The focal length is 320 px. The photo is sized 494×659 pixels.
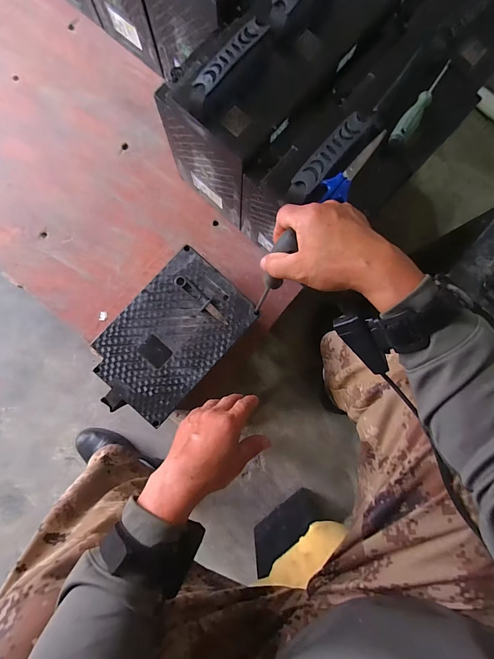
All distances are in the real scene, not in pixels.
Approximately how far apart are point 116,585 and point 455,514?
33.5 centimetres

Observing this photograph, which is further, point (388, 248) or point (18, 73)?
point (18, 73)

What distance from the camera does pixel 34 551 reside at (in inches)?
16.13

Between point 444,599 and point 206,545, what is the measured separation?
58.6 cm

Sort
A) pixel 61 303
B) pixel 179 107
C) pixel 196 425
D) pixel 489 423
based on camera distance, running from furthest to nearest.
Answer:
pixel 61 303, pixel 179 107, pixel 196 425, pixel 489 423

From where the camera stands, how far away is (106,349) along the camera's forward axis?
52.7cm

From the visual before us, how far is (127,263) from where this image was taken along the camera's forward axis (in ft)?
2.254

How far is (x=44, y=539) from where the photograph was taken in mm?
430

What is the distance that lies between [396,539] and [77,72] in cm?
103.8

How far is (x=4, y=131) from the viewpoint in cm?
68.2

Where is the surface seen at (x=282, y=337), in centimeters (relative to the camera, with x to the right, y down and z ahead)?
(8.6, 2.0, 77.6)

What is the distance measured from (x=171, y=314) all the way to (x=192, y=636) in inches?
16.44

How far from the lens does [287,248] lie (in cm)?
32.7

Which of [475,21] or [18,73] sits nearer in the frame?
[475,21]

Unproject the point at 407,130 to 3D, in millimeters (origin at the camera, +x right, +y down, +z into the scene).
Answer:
(213, -265, 422)

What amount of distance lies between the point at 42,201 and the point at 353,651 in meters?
0.858

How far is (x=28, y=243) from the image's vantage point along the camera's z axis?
2.227 feet

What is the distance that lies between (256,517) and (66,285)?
0.693 m

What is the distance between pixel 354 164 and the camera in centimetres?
44.2

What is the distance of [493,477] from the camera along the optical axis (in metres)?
0.253

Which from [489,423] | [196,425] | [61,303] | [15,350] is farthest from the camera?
[15,350]

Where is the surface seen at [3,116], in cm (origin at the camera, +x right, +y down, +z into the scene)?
(-52.6, -46.1, 68.5)
